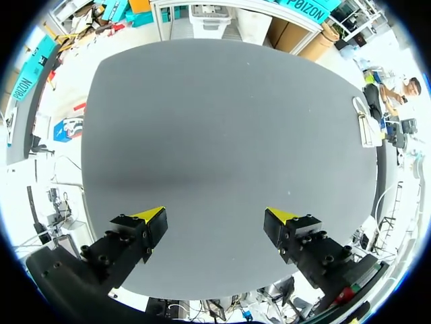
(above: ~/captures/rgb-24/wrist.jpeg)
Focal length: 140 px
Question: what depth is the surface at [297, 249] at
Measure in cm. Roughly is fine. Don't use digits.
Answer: Six centimetres

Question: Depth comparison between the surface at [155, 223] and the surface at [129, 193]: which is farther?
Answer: The surface at [129, 193]

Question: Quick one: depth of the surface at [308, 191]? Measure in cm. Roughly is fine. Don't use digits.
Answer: Thirty centimetres

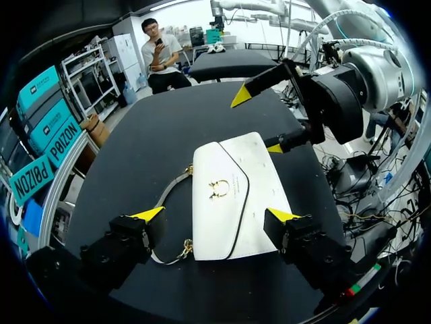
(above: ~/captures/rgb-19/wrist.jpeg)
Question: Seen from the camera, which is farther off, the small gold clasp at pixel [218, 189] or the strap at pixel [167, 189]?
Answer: The strap

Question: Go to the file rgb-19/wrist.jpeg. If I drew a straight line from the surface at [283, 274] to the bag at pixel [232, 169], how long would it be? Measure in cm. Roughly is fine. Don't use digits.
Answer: Nineteen centimetres

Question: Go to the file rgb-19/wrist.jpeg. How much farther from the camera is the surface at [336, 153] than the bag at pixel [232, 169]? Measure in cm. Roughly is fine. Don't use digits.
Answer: Ninety-three centimetres

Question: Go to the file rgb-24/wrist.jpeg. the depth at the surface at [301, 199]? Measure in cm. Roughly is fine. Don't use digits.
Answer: Twenty-nine centimetres

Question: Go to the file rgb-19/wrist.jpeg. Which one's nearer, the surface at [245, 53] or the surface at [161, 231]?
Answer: The surface at [161, 231]

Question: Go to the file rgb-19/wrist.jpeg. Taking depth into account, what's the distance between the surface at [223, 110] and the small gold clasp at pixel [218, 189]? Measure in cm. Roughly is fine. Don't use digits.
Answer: Thirty-one centimetres

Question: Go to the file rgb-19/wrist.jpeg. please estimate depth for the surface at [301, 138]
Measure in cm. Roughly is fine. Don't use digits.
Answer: Twenty centimetres

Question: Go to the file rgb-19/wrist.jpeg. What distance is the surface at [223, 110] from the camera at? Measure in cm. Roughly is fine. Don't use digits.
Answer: Forty-three centimetres

